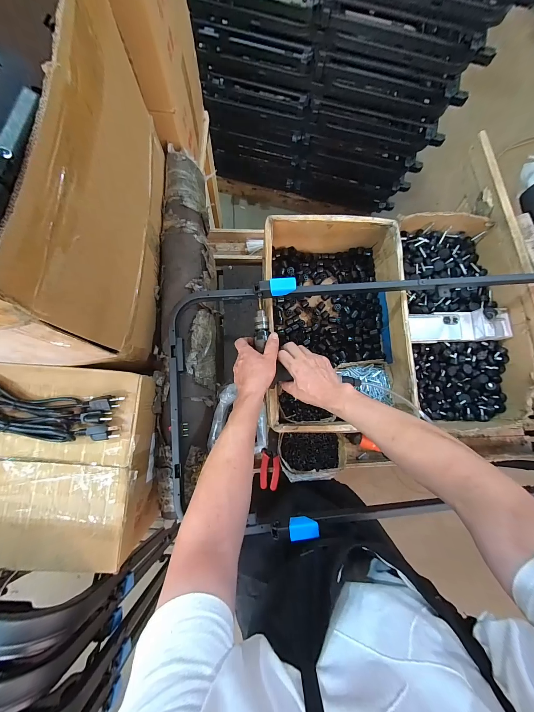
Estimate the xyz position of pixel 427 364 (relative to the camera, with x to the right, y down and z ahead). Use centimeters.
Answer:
(45.7, 2.5, 76.1)

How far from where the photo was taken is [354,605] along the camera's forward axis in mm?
293

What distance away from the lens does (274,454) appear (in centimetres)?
75.1

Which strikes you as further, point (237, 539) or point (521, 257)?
point (521, 257)

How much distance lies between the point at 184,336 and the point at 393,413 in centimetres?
44.2

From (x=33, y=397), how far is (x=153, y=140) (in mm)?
583

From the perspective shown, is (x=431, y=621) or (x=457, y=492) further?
(x=457, y=492)

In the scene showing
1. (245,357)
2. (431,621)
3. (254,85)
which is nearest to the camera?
(431,621)

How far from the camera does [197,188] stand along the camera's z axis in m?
0.669

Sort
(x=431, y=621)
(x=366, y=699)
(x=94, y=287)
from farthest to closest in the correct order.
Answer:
(x=94, y=287) > (x=431, y=621) > (x=366, y=699)

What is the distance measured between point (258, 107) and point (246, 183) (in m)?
0.456

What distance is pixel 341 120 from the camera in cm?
108.6

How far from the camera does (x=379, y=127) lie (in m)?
1.107

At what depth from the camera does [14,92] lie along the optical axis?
25.5cm

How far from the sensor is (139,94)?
0.520 meters

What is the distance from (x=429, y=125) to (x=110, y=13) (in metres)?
1.120

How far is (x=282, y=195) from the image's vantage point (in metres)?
1.550

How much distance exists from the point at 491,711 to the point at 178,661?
242 millimetres

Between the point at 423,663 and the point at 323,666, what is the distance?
0.279ft

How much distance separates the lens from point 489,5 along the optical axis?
0.723m

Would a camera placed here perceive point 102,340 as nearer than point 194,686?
No

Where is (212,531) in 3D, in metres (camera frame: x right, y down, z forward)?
(-0.074, 0.238, 0.362)

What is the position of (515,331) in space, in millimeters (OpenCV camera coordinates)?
(682, -68, 733)
